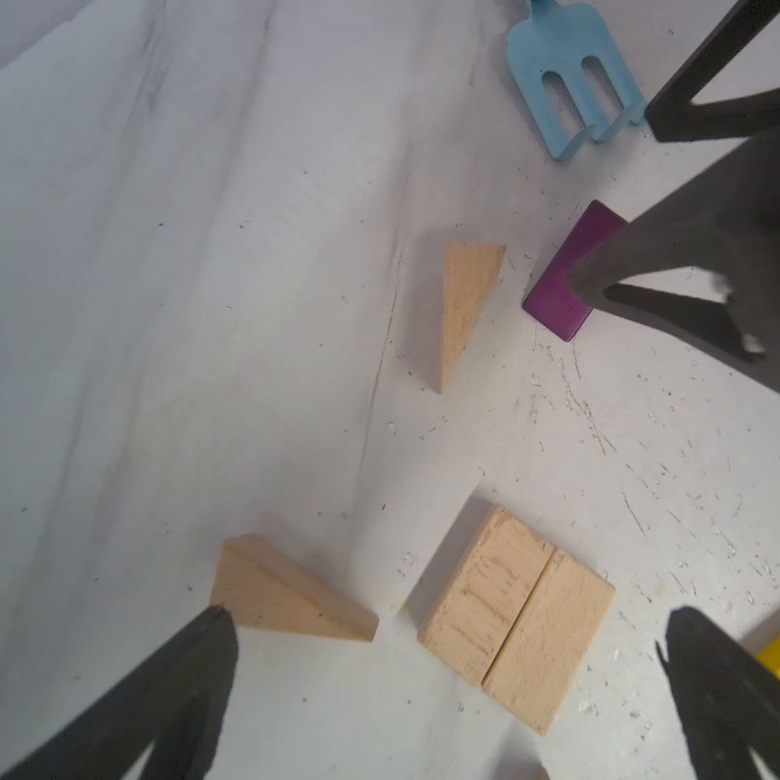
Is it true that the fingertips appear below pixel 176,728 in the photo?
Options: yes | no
no
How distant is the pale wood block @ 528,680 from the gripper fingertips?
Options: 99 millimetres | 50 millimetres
99 millimetres
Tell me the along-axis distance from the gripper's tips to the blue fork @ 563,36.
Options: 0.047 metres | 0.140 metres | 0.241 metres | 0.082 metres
0.241 metres
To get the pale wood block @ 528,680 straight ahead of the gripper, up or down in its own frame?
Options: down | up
down
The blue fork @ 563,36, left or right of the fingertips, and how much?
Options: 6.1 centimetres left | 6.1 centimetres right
6.1 centimetres right
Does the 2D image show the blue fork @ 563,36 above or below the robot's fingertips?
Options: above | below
above
